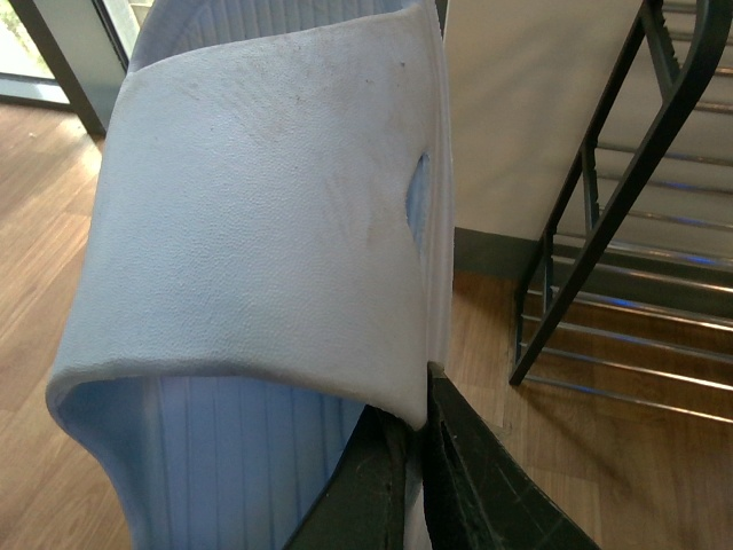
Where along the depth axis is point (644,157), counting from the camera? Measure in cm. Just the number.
35.6
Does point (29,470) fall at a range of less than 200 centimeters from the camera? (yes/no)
Yes
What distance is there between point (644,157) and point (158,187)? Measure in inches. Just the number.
15.2
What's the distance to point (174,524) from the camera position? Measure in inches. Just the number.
4.5
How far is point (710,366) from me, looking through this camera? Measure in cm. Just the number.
70.3
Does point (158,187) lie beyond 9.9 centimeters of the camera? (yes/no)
No
